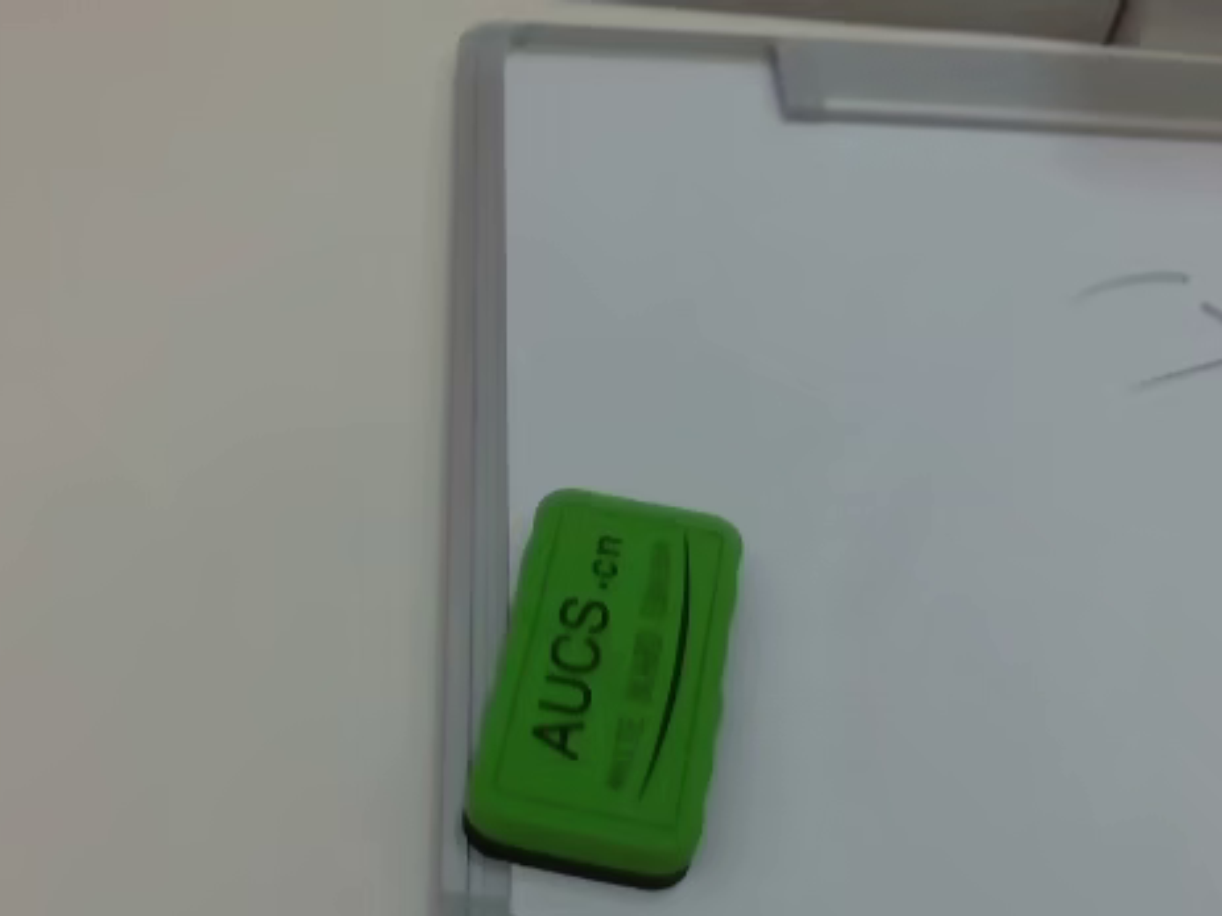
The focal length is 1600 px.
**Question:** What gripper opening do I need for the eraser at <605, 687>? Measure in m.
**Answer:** 0.058 metres

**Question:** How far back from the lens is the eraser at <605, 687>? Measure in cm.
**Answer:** 40.7 centimetres

